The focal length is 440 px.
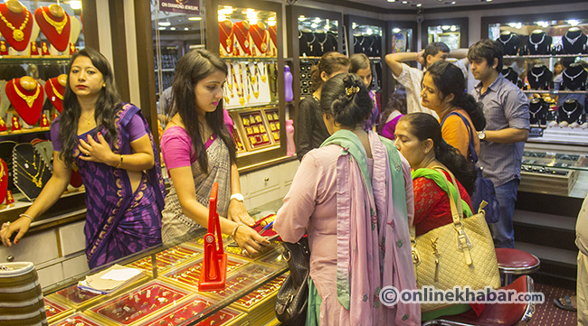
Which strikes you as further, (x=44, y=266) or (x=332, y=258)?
(x=44, y=266)

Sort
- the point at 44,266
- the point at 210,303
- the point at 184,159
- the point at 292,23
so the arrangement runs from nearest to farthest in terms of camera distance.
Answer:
the point at 210,303 → the point at 184,159 → the point at 44,266 → the point at 292,23

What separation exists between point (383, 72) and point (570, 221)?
3.75 metres

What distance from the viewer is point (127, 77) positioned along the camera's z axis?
313cm

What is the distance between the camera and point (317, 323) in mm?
1510

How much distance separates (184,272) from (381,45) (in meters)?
5.65

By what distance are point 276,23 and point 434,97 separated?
2216mm

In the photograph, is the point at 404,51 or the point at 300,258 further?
the point at 404,51

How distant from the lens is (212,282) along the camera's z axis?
1.50 meters

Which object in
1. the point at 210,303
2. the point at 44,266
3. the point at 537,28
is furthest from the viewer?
the point at 537,28

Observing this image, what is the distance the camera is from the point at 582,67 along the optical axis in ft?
18.9

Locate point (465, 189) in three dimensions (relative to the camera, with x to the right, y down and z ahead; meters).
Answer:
(0.84, 0.13, 2.14)

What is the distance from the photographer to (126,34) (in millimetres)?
3119

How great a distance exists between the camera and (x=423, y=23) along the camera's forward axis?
6.98 metres

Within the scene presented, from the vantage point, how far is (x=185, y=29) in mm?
3430

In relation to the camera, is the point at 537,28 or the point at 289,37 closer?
the point at 289,37

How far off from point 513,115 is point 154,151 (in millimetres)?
2442

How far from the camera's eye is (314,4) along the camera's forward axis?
16.9 ft

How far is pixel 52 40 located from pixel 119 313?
216 cm

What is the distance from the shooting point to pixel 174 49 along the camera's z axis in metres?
3.38

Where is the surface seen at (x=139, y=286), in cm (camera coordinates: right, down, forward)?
(-53, 43, 151)

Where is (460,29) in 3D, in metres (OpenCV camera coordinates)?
(2.58, -2.07, 6.74)

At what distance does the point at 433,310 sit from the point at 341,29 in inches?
163
